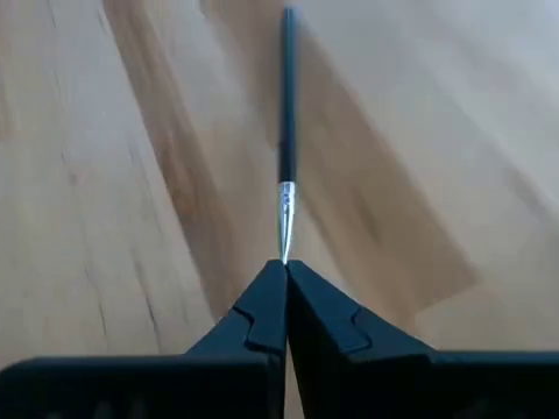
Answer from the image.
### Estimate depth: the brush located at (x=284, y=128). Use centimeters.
15.1 centimeters

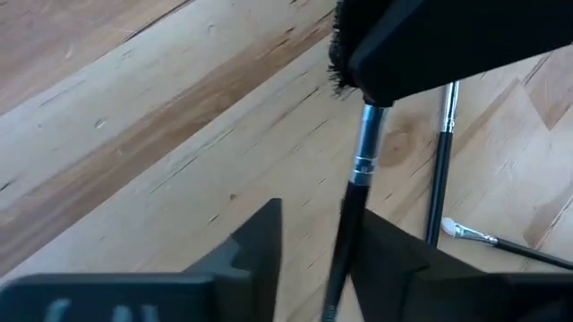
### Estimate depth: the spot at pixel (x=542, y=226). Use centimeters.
18.0 centimeters

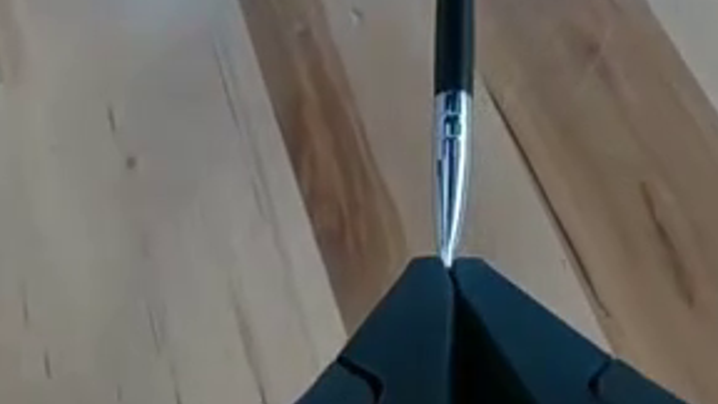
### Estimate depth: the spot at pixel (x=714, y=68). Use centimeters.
17.0 centimeters

